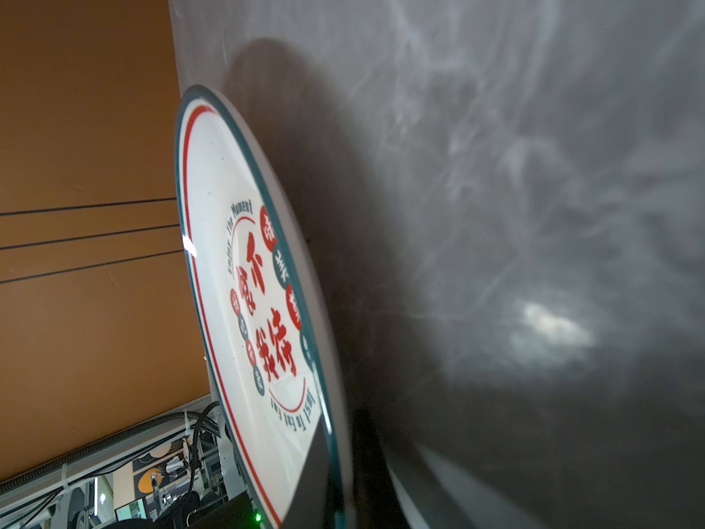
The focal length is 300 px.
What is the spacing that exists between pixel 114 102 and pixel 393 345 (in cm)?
38.4

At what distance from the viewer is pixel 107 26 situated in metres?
0.269

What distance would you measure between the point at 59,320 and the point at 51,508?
0.318m

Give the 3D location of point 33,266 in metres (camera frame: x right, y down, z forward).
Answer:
(-0.362, 0.002, 0.325)

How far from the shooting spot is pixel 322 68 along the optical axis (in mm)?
80

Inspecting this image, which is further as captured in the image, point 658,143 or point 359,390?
point 359,390

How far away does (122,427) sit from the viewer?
486mm

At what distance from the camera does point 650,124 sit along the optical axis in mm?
34

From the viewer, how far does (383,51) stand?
0.204 ft

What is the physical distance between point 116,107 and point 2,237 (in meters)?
0.174

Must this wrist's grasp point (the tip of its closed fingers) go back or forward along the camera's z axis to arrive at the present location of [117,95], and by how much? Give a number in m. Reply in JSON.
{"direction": "forward", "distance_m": 0.202}

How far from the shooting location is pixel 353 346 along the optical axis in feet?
0.318

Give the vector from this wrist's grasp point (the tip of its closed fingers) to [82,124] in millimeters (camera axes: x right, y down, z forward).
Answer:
(-274, -183, 197)

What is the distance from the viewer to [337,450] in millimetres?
67

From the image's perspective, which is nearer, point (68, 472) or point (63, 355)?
point (63, 355)

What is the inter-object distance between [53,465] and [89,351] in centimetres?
19.7

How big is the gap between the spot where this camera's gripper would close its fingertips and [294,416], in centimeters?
5.0

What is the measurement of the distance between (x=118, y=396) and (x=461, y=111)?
0.603m

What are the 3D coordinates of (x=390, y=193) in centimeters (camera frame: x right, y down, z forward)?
(0.9, -1.6, 6.9)

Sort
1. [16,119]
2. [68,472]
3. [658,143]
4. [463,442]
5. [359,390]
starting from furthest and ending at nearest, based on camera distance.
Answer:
[68,472], [16,119], [359,390], [463,442], [658,143]

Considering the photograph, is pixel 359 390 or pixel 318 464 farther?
pixel 359 390

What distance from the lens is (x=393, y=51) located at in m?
0.060

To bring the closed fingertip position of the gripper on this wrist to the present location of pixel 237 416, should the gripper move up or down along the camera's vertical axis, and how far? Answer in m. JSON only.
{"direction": "down", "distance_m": 0.050}

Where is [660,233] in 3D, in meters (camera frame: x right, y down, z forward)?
(0.035, -0.003, 0.035)

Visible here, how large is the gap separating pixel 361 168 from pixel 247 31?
0.291ft

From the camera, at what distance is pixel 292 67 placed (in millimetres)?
92

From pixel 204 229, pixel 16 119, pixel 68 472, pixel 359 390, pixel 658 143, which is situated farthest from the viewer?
pixel 68 472
